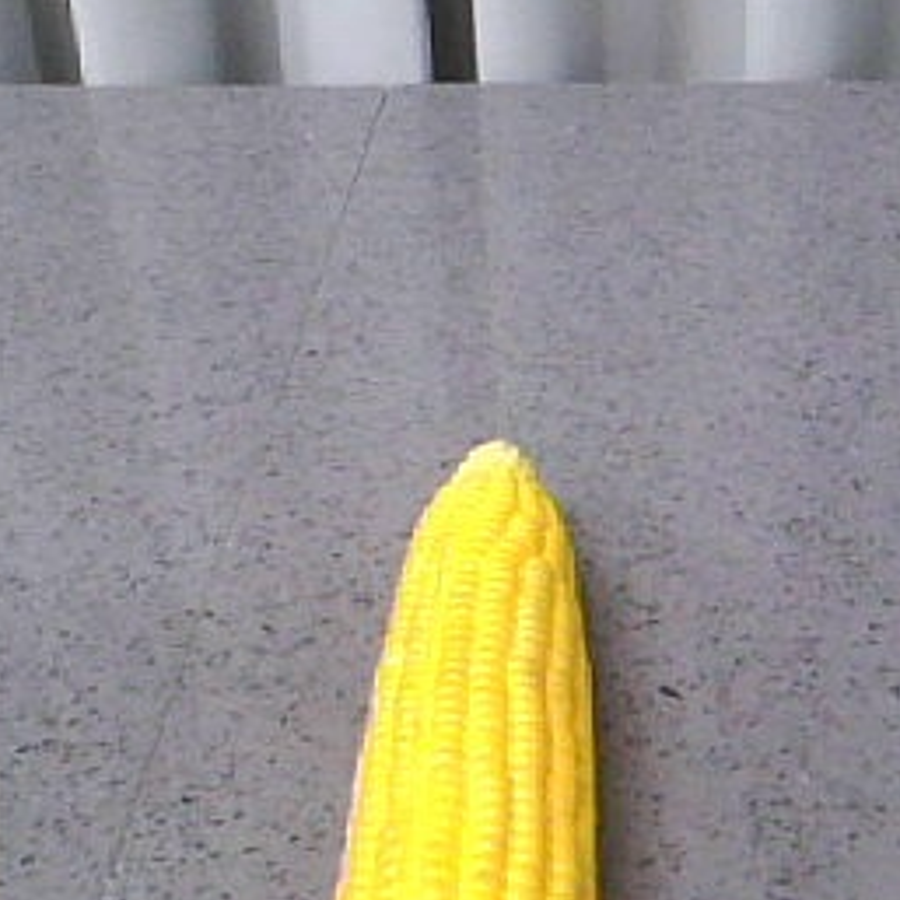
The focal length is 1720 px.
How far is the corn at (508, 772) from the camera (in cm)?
35.1
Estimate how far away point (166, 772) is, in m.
0.408
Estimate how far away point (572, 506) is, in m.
0.487
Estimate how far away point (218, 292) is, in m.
0.598
